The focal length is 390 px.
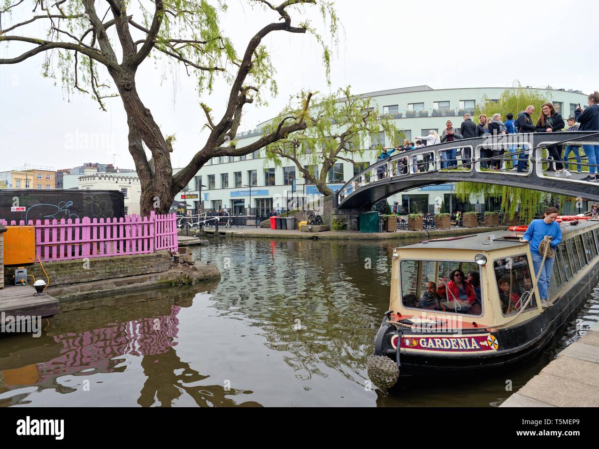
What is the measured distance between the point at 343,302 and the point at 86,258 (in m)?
6.71

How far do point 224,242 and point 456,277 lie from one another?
21.0 metres

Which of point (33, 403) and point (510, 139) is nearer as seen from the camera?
point (33, 403)

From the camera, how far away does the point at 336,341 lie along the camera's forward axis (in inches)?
274

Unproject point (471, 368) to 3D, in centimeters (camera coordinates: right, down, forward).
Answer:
(221, 185, 505)

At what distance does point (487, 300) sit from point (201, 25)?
39.9ft

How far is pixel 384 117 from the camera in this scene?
101 ft

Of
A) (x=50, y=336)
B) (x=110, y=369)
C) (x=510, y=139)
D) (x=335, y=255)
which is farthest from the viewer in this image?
(x=335, y=255)

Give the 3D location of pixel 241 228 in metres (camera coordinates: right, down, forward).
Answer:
(-5.10, 0.33, 34.51)

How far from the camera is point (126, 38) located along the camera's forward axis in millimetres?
12706

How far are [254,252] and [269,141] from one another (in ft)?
27.0

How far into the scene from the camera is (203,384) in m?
5.30

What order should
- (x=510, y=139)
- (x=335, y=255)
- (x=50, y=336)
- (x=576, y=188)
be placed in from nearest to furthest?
(x=50, y=336) → (x=576, y=188) → (x=510, y=139) → (x=335, y=255)

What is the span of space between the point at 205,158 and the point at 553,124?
10359mm

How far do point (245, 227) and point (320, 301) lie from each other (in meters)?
25.9

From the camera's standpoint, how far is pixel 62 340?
7043mm

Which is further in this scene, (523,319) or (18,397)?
(523,319)

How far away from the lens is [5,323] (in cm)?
652

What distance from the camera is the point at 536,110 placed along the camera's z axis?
86.6 ft

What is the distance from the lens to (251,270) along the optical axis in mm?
14486

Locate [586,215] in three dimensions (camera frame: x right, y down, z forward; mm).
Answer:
(11558, -378, 15855)

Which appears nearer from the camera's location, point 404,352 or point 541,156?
point 404,352

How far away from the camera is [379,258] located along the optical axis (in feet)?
55.4
